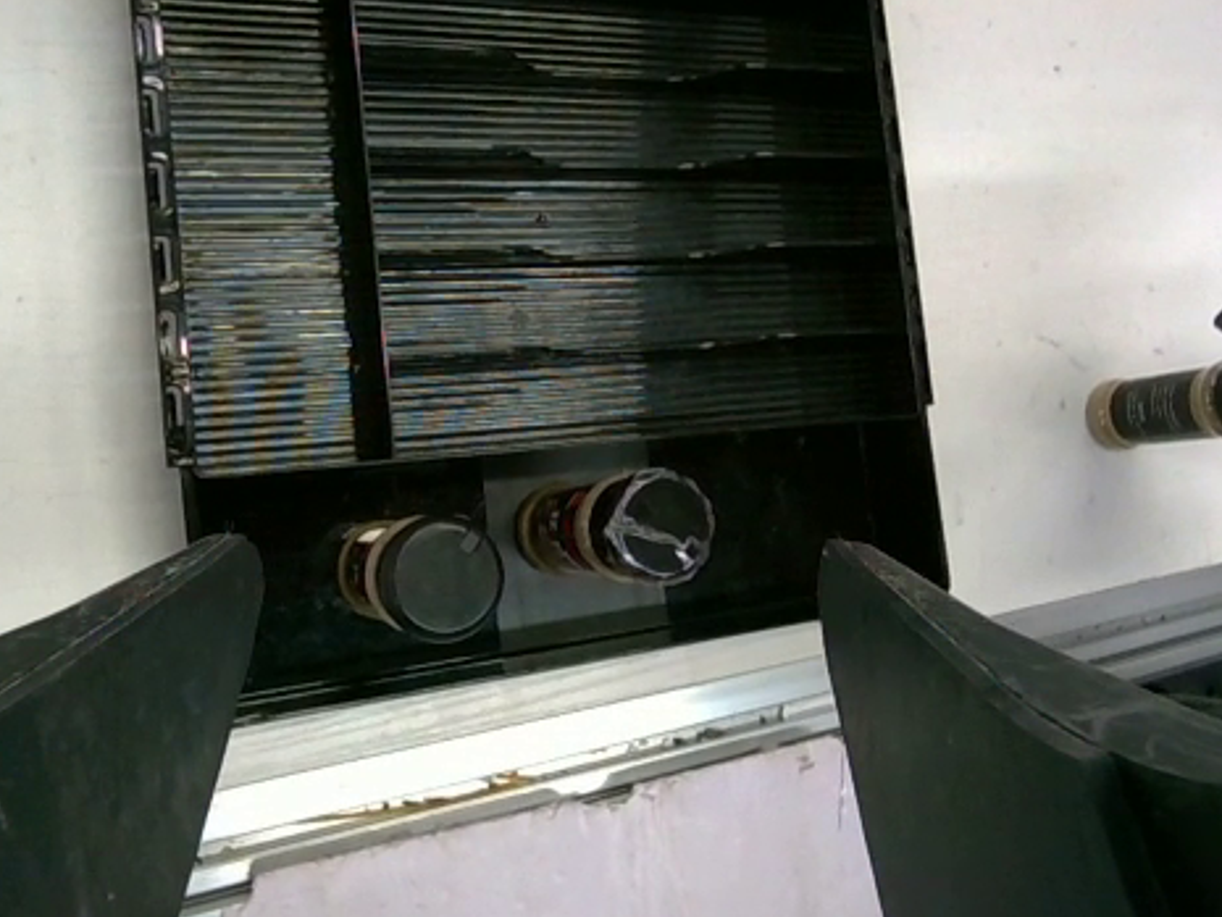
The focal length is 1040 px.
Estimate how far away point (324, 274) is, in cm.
42.8
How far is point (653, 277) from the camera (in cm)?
47.9
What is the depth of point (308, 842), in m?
0.420
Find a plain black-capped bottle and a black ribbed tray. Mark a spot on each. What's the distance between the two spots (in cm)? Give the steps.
Plain black-capped bottle: at (416, 576), depth ~ 32.7 cm
Black ribbed tray: at (616, 227), depth ~ 47.4 cm
Gap in the image plane ~ 15.8 cm
Depth gap = 47.4 - 32.7 = 14.7 cm
Total distance = sqrt(gap in the image plane**2 + depth gap**2) = sqrt(15.8**2 + 14.7**2) = 21.6 cm
